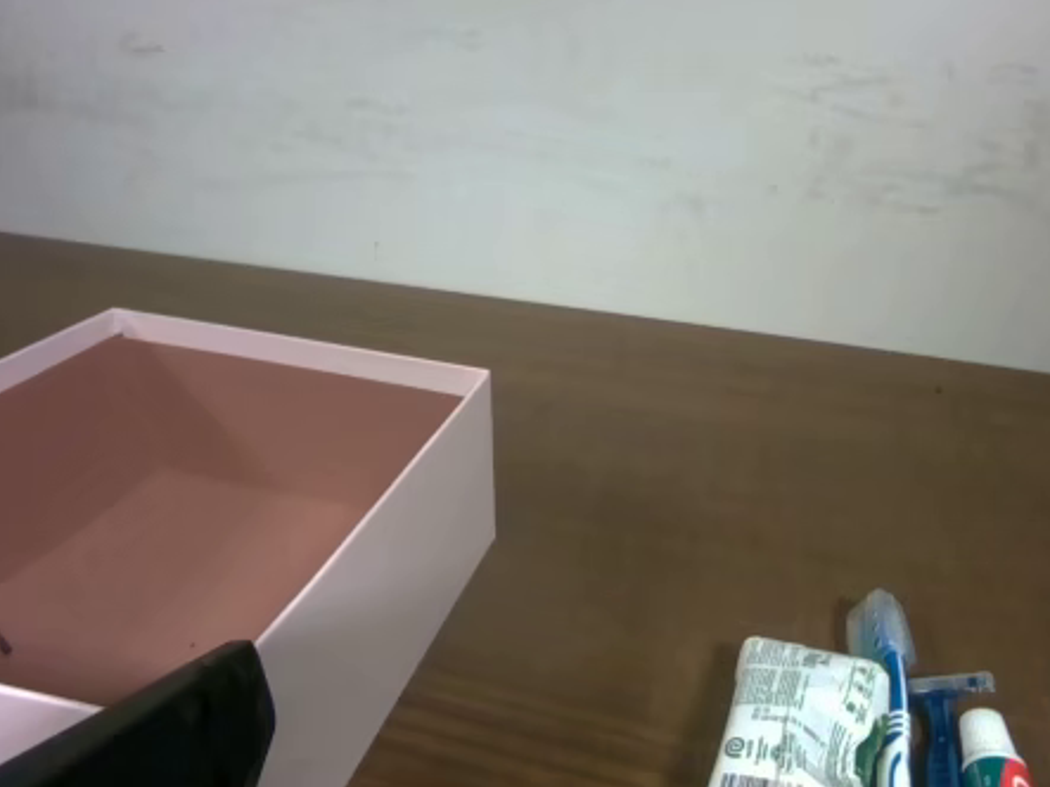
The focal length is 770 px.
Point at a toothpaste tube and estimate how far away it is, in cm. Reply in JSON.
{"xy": [994, 773], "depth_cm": 25.7}
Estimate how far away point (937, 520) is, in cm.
42.1
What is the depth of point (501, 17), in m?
0.55
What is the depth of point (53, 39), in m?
0.61
